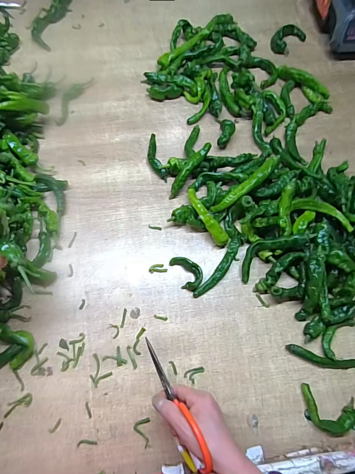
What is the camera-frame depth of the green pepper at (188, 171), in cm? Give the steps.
Edges: (210, 143), (169, 197)
Physical size across the view ~ 13.5 cm
Size in pixels = sqrt((210 - 169)**2 + (197 - 143)**2) = 68 px
Focal length ~ 310 px
Distance = focal length * physical size / size in pixels = 310 * 13.5 / 68 = 61.5 cm
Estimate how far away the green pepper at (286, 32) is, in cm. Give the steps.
Edges: (271, 50), (301, 29)
Physical size across the view ~ 9.4 cm
Size in pixels = sqrt((301 - 271)**2 + (50 - 29)**2) = 37 px
Distance = focal length * physical size / size in pixels = 310 * 9.4 / 37 = 78.8 cm
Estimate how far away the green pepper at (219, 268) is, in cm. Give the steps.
Edges: (239, 235), (195, 298)
Physical size across the view ~ 13.9 cm
Size in pixels = sqrt((239 - 195)**2 + (298 - 235)**2) = 77 px
Distance = focal length * physical size / size in pixels = 310 * 13.9 / 77 = 56.0 cm
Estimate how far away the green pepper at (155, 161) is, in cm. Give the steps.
Edges: (149, 138), (165, 181)
Physical size across the view ~ 9.8 cm
Size in pixels = sqrt((165 - 149)**2 + (181 - 138)**2) = 46 px
Distance = focal length * physical size / size in pixels = 310 * 9.8 / 46 = 66.0 cm
